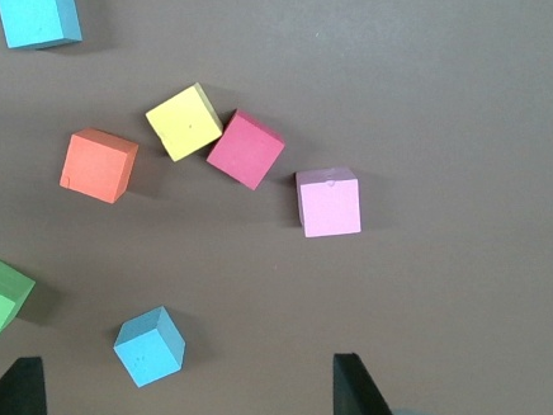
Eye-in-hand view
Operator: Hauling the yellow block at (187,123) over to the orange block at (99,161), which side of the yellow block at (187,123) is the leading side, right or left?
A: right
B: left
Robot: B
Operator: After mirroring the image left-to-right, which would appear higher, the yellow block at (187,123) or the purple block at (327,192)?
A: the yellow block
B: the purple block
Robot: A
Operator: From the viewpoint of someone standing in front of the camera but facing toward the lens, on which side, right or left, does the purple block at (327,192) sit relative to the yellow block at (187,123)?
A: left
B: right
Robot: A
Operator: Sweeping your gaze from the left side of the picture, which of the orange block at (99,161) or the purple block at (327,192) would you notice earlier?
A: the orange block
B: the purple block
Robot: A
